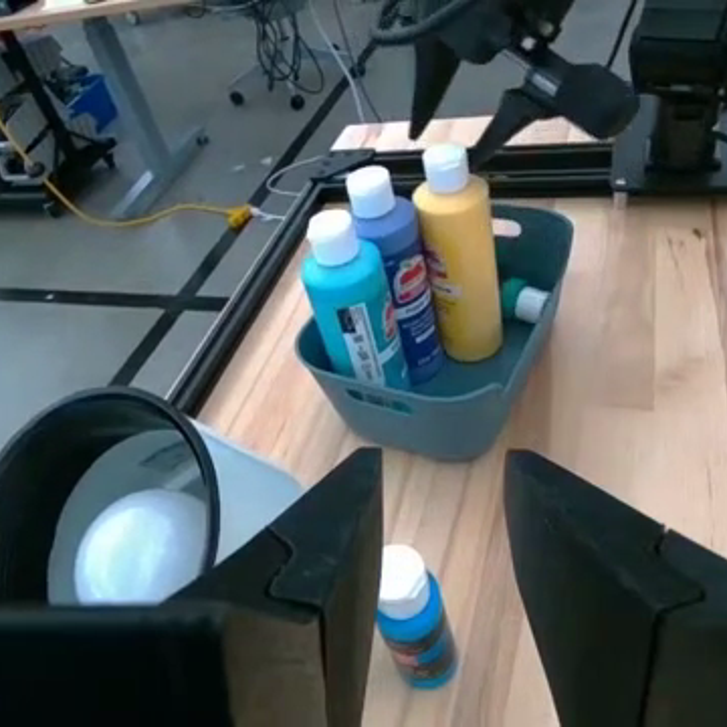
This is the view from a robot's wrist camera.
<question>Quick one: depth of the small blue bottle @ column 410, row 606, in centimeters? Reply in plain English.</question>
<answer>The small blue bottle @ column 410, row 606 lies at roughly 28.8cm from the camera.</answer>
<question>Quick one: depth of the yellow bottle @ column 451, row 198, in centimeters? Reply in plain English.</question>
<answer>The yellow bottle @ column 451, row 198 lies at roughly 41.3cm from the camera.</answer>
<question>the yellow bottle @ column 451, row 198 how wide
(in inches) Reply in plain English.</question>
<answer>The real width of the yellow bottle @ column 451, row 198 is roughly 1.7in.</answer>
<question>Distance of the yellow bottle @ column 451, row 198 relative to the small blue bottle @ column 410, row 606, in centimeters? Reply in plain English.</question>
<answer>The vector from the small blue bottle @ column 410, row 606 to the yellow bottle @ column 451, row 198 has a length of 24.9cm.</answer>
